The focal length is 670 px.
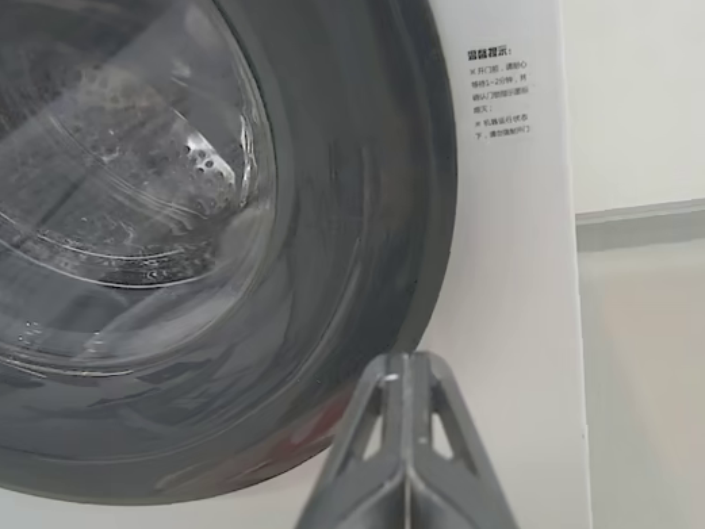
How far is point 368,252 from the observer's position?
1.301 ft

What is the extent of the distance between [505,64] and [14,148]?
1.054 ft

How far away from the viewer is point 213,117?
0.43 m

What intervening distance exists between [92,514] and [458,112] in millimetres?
436

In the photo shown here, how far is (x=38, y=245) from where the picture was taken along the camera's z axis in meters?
0.51

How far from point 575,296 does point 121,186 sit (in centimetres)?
30.9

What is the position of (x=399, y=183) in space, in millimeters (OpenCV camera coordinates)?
(26, -44, 377)

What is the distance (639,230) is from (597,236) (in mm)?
72

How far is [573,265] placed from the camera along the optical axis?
415 millimetres

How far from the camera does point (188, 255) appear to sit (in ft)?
1.56

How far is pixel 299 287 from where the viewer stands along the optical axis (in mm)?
420

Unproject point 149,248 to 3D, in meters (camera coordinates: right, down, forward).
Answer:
(-0.139, -0.009, 0.490)

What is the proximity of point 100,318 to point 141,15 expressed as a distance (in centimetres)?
20.6

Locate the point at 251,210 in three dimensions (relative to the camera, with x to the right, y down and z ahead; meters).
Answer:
(-0.062, -0.032, 0.435)

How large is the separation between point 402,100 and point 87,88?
0.21 meters

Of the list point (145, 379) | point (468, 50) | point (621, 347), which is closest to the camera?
point (468, 50)

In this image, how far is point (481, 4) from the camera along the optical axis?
0.35 meters

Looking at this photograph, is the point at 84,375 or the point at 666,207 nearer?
the point at 84,375

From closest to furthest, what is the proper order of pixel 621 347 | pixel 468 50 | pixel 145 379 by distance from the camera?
pixel 468 50
pixel 145 379
pixel 621 347

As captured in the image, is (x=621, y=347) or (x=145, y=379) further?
(x=621, y=347)

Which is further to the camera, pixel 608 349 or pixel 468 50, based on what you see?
pixel 608 349

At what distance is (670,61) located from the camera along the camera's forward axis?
942 millimetres

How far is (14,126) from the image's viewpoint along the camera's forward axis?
471mm
